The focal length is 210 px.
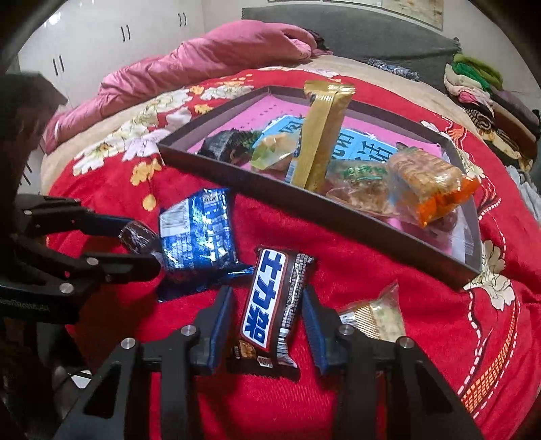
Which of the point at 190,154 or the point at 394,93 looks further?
the point at 394,93

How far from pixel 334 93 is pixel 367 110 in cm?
17.2

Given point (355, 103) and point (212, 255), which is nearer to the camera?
point (212, 255)

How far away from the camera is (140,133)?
11.58 inches

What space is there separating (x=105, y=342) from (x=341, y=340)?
0.152 meters

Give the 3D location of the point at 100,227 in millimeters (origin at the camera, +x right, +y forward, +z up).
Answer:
(-136, 128, 7)

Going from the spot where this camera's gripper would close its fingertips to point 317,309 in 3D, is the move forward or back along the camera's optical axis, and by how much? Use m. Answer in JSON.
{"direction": "back", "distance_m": 0.037}

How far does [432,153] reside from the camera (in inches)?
7.54

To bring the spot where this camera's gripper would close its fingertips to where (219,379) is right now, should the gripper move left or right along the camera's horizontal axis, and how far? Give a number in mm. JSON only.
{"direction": "left", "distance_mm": 28}

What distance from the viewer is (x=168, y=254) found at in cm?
12.2

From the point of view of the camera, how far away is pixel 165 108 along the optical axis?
29.3cm

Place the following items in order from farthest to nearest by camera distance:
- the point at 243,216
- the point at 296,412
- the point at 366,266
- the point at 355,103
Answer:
the point at 355,103
the point at 243,216
the point at 366,266
the point at 296,412

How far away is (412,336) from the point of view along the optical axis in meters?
0.091

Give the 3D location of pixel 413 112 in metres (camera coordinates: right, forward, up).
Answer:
(0.325, 0.315, 0.278)

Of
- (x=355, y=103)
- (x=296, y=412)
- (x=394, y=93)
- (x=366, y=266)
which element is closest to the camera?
(x=296, y=412)

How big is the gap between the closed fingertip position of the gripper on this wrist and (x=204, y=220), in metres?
0.063

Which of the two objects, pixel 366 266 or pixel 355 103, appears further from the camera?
pixel 355 103

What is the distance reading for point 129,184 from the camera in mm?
177

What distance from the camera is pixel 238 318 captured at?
0.374 feet

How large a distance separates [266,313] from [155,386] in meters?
0.084

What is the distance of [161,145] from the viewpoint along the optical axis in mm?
173

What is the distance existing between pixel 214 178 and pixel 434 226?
6.68 inches

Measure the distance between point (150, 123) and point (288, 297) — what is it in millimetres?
379

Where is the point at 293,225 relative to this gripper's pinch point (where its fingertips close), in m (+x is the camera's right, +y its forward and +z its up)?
(0.015, 0.004, 0.044)

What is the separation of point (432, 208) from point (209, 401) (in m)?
0.168

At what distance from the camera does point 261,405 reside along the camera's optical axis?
0.272ft

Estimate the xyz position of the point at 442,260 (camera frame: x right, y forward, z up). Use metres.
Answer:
(0.104, 0.092, -0.014)
